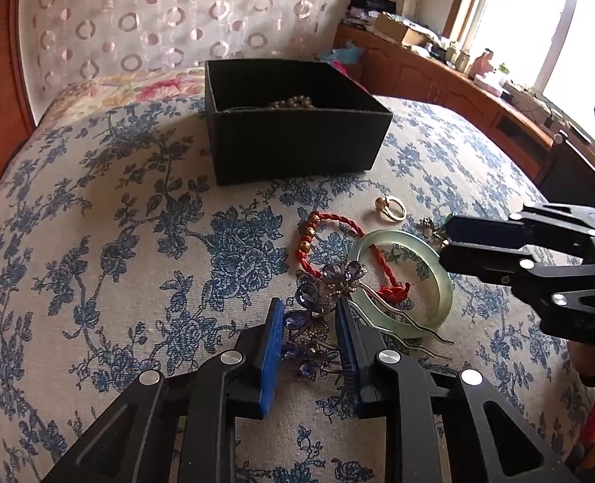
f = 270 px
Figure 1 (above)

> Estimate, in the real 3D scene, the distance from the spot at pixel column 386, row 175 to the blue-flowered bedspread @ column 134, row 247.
20.3cm
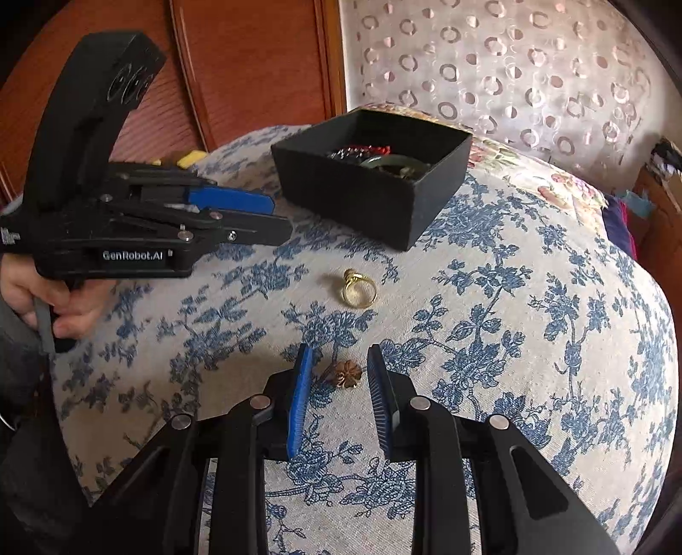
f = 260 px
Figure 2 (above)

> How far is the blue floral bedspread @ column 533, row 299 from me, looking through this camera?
14.6cm
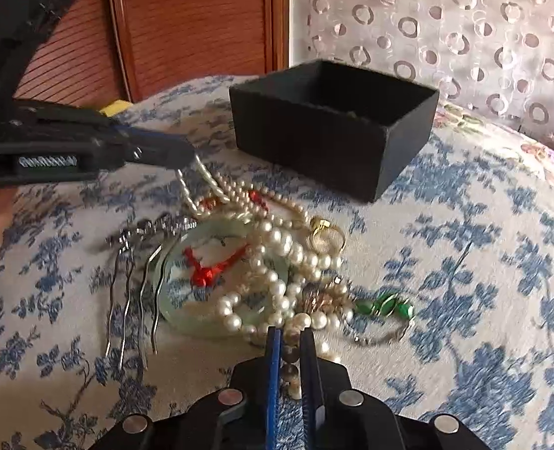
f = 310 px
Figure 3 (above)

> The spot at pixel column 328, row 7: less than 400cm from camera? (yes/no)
yes
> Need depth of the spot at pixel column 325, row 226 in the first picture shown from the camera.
17.6cm
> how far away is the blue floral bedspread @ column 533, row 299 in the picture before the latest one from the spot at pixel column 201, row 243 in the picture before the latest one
20.1cm
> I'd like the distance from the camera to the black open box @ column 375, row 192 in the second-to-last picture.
15.5cm
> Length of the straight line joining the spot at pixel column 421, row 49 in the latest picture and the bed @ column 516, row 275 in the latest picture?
204.3cm
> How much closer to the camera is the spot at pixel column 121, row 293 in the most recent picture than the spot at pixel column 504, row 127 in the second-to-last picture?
120.8cm
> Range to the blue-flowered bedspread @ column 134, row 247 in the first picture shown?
14.2cm
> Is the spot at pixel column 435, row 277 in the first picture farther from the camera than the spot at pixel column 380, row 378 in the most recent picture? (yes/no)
yes
